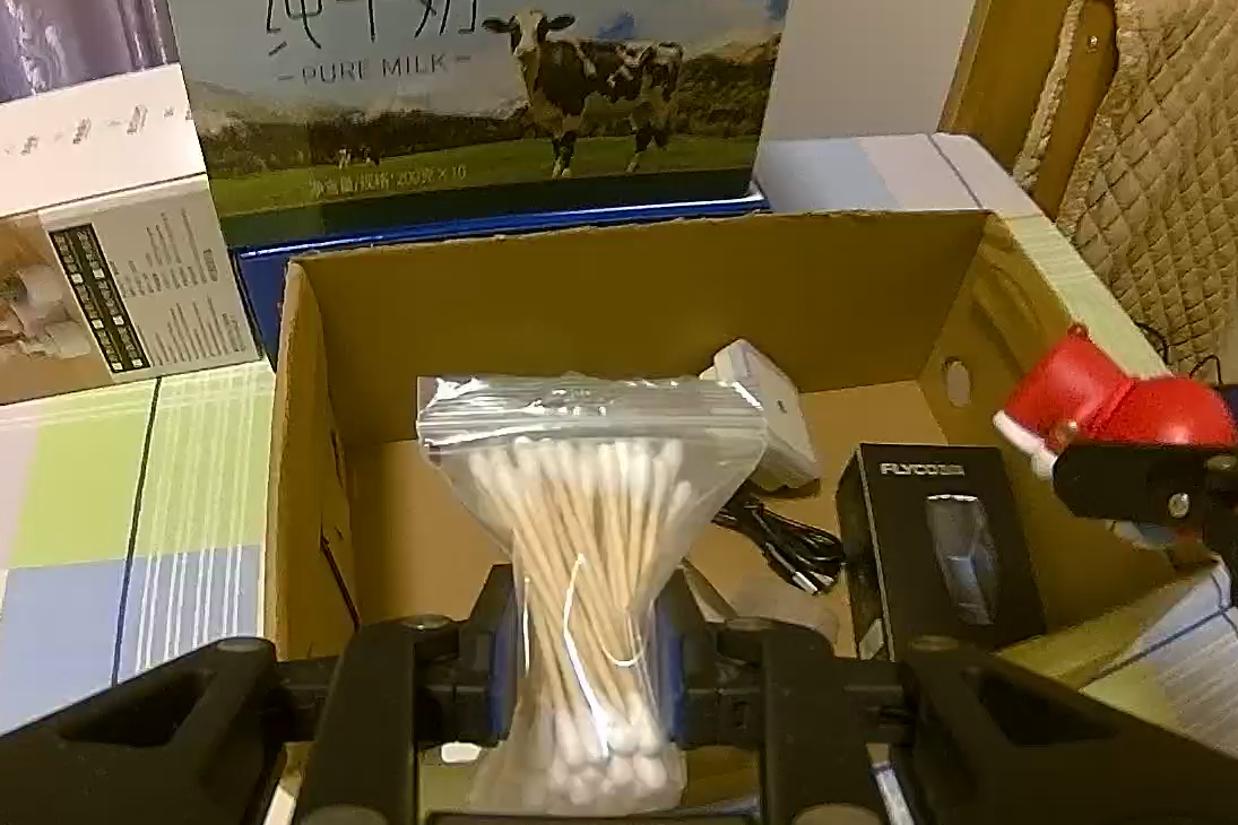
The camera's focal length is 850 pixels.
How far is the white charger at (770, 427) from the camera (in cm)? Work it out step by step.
True size: about 7.7 cm
Endpoints: (730, 344), (800, 487)
Size in pixels = sqrt((800 - 730)^2 + (487 - 344)^2) = 159 px
Distance = focal length * true size / size in pixels = 850 * 7.7 / 159 = 41.2 cm
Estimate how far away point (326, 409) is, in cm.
33.9
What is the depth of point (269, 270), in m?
0.394
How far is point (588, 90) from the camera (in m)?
0.361
